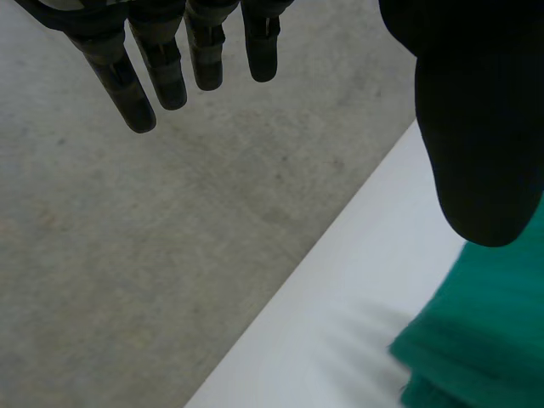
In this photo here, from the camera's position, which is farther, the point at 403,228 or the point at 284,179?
the point at 284,179

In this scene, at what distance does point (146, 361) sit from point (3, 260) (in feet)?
0.987

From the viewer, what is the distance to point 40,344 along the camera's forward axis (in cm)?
56.8

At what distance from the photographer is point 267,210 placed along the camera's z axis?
0.686 meters

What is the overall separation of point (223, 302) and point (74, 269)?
0.902ft

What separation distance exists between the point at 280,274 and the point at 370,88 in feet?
1.534

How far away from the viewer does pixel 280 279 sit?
0.681m

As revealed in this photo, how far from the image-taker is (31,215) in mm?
578

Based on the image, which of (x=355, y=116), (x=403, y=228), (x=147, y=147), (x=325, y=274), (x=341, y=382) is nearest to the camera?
(x=341, y=382)

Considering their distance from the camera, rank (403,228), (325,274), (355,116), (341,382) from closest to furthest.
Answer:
(341,382) → (403,228) → (325,274) → (355,116)

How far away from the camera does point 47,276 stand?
1.895 feet

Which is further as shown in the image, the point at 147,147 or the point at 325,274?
the point at 147,147

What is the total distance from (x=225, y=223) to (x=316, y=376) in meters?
0.363

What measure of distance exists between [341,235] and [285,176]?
177 millimetres

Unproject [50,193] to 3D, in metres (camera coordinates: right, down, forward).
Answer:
(-0.395, -0.024, 0.588)

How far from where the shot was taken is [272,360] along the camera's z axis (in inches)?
18.62

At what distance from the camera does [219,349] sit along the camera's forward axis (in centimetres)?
64.1

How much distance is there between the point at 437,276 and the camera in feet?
1.065

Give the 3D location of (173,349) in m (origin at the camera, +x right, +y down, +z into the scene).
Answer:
(-0.185, 0.268, 0.621)

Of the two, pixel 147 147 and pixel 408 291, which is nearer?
pixel 408 291

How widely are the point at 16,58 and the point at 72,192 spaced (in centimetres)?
25.8

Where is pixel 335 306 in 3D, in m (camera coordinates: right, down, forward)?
(0.083, 0.132, 0.441)

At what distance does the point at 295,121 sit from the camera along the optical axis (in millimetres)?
715
